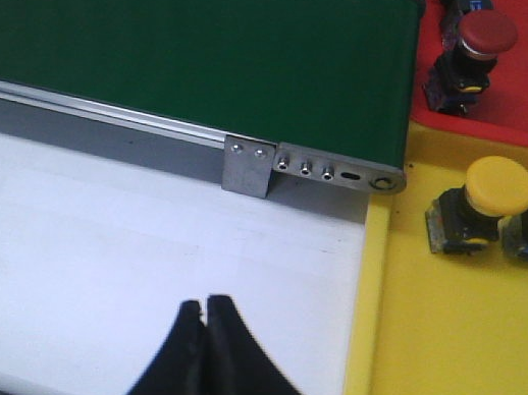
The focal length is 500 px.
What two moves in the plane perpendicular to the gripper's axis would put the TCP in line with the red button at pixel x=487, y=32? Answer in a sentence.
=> In the plane normal to the approach direction, the tool must move to align with the red button at pixel x=487, y=32 by 188 millimetres right and 58 millimetres up.
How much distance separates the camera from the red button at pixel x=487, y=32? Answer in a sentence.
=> The photo places the red button at pixel x=487, y=32 at a depth of 342 millimetres.
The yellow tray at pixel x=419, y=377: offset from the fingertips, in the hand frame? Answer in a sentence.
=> To touch the yellow tray at pixel x=419, y=377, the robot must shift its gripper 130 millimetres right, 141 millimetres down and 158 millimetres forward.
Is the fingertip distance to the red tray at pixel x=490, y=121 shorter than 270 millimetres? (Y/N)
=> N
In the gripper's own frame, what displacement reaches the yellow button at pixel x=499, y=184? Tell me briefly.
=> You'd move 165 millimetres right, 22 millimetres down and 177 millimetres forward.
